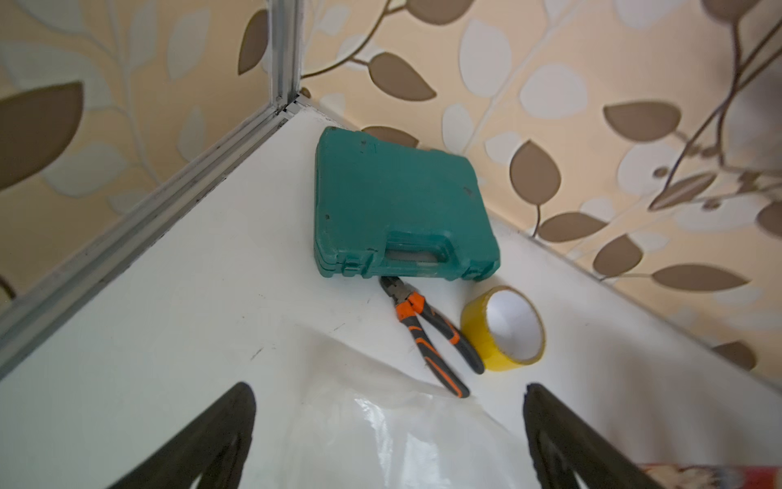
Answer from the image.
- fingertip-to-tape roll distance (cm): 30.8
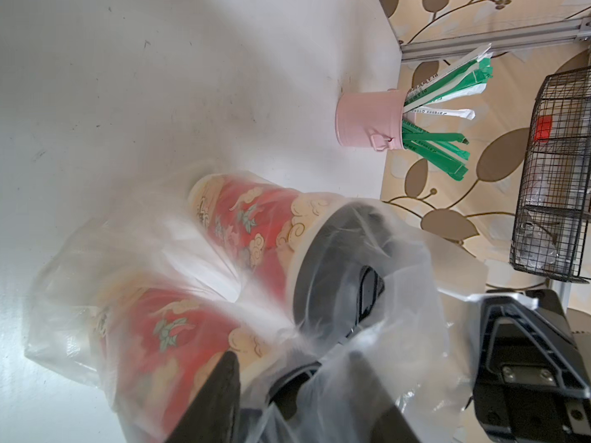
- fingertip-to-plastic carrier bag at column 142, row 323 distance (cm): 11.2
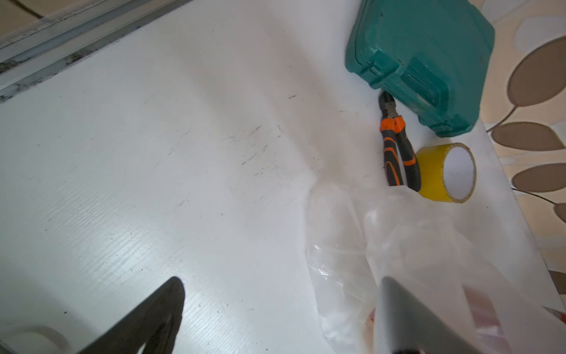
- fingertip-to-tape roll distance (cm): 31.9
